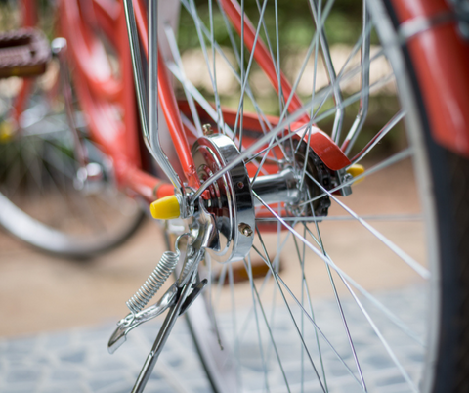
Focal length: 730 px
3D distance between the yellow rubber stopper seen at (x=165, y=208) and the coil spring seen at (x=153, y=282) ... 2.1 in.
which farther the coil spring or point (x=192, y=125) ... Point (x=192, y=125).
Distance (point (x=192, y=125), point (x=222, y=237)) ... 6.0 in.
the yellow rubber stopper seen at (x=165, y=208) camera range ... 19.9 in.
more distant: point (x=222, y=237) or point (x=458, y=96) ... Point (x=222, y=237).
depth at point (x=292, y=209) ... 21.2 in.
